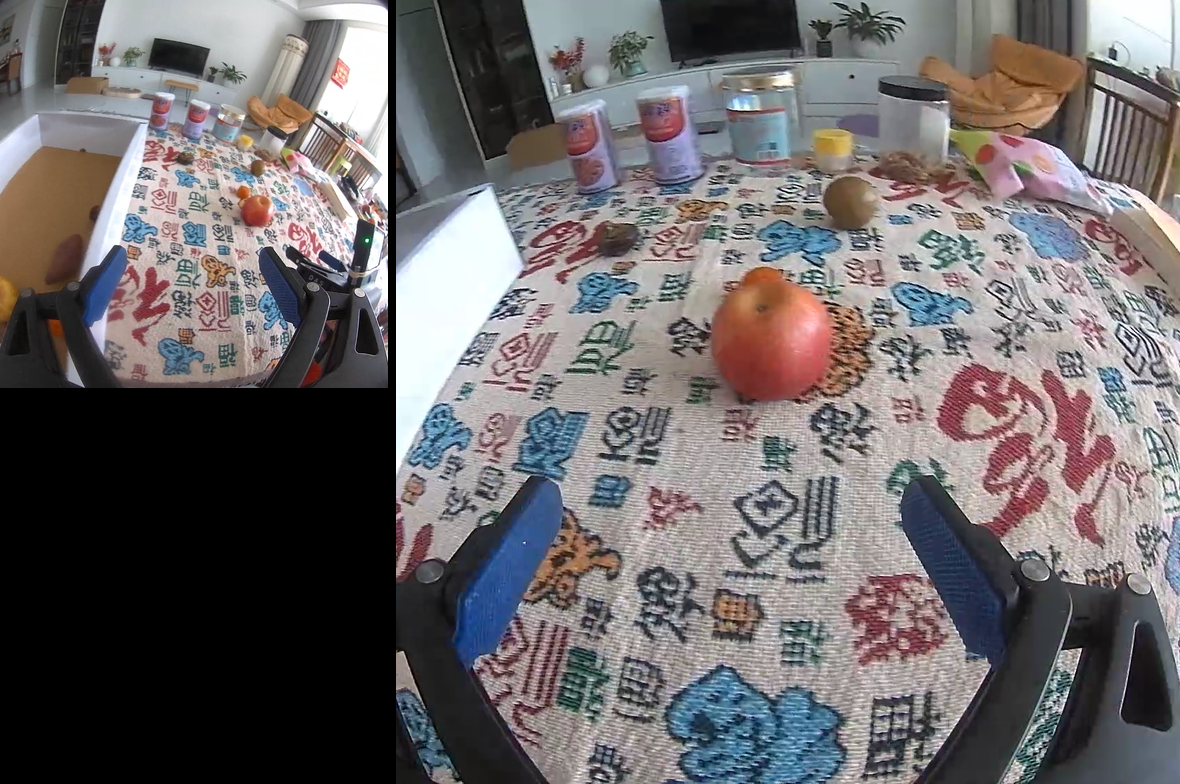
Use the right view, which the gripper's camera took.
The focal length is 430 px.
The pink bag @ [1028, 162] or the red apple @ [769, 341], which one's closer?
The red apple.
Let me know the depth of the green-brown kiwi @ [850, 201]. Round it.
34 centimetres.
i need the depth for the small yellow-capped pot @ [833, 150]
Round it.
44 centimetres.
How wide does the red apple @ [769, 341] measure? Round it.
7 centimetres.
